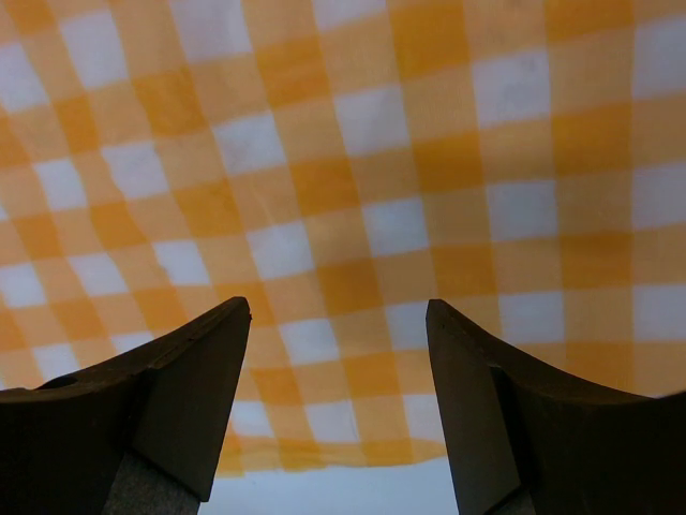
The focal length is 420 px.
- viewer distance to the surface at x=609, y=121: 158 mm.
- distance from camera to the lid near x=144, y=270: Can't see any lid.
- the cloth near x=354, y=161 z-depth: 180 mm.
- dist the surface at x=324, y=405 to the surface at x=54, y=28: 219 mm.
